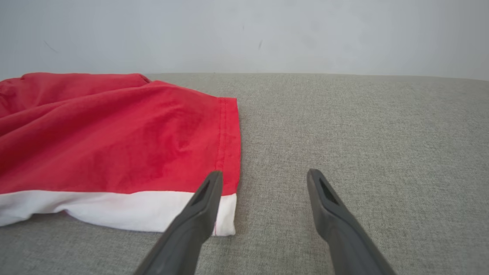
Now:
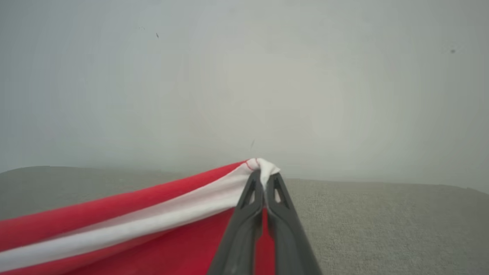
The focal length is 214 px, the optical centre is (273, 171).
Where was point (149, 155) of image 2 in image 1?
[146, 63]
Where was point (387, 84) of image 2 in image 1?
out of view
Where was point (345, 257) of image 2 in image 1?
[372, 123]
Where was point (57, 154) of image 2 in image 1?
[48, 70]
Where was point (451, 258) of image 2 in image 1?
[484, 124]
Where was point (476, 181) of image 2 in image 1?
out of view
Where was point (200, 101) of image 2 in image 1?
out of view
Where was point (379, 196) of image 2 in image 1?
[406, 78]
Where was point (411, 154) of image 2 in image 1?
[440, 46]
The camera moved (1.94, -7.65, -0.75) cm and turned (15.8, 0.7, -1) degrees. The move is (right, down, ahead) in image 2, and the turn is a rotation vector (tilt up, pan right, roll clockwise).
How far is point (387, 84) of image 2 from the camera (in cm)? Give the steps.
Match in image 1: out of view, so can't triangulate
Depth by eye ≈ 38.5 cm
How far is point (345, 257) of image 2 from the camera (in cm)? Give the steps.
Match in image 1: (372, 123)
Lens distortion: small
With the camera's turn undone = (372, 123) rotated by (-15.8, -0.7, 1) degrees = (367, 185)
Shift in y = 185 - 257 = -72 px
Pixels from centre = 185 - 171 = 14 px
Depth = (focal length × move down - pixels from centre × move ahead) / shift = (214 × (-7.65) - 14 × (-0.75)) / (-72) = (-1637.1 - (-10.5)) / (-72) = -1626.6 / (-72) = 22.6 cm
